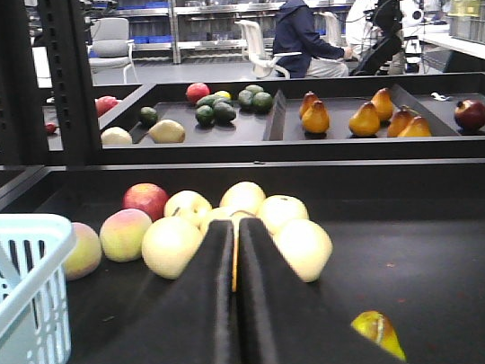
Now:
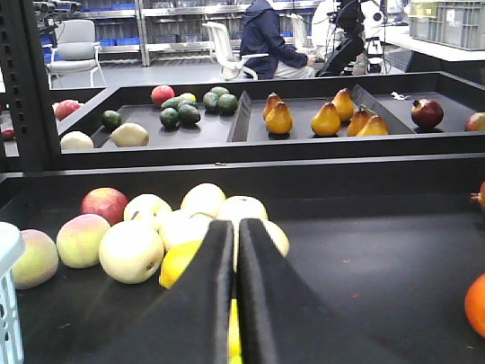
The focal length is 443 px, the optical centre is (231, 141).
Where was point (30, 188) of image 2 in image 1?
[73, 182]
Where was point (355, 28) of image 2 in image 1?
[392, 26]
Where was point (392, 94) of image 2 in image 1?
[433, 95]
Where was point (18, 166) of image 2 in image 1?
[61, 160]
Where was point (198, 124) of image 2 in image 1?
[233, 122]
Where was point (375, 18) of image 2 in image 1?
[415, 16]
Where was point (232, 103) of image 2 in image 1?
[267, 102]
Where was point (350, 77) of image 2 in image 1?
[389, 77]
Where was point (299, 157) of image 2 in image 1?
[338, 158]
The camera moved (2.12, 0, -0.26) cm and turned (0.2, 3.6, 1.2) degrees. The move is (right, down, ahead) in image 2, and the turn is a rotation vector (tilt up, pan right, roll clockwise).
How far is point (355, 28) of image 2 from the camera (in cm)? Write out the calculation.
In image 1: (392, 26)
Lens distortion: small
Without the rotation = (392, 26) rotated by (-0.2, -3.6, -1.2) degrees = (359, 27)
Parallax in x = 359 - 355 = 4 px, too small to triangulate
Depth by eye: about 240.9 cm
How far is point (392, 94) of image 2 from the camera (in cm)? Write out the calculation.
In image 1: (433, 95)
Lens distortion: small
Without the rotation = (433, 95) rotated by (-0.2, -3.6, -1.2) degrees = (399, 94)
Parallax in x = 399 - 392 = 7 px, too small to triangulate
Depth by eye: about 155.9 cm
